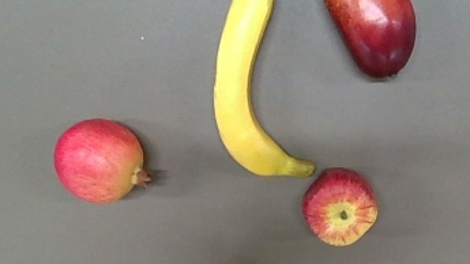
the small red apple located at (341, 211) distance to camera = 0.47 m
gripper opening for the small red apple located at (341, 211) = 0.07 m
measured depth of the banana = 0.49 m
